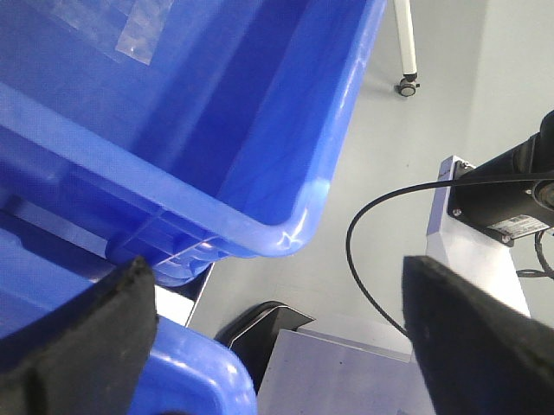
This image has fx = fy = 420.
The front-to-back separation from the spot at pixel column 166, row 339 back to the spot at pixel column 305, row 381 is 65 centimetres.
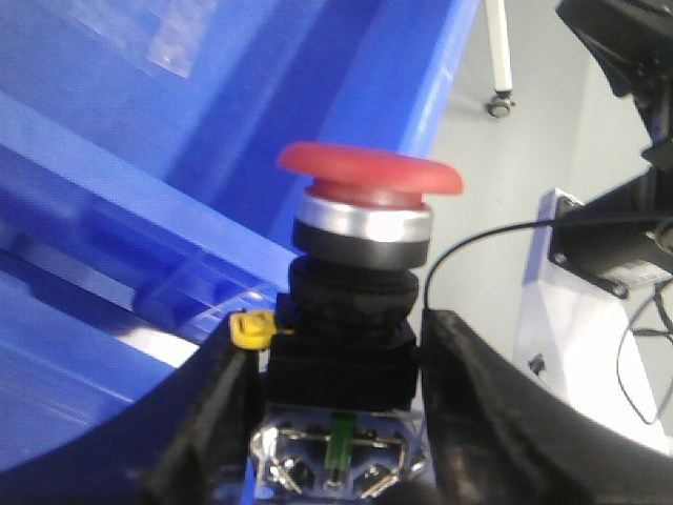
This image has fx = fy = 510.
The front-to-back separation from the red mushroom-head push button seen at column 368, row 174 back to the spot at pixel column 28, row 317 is 6 centimetres.
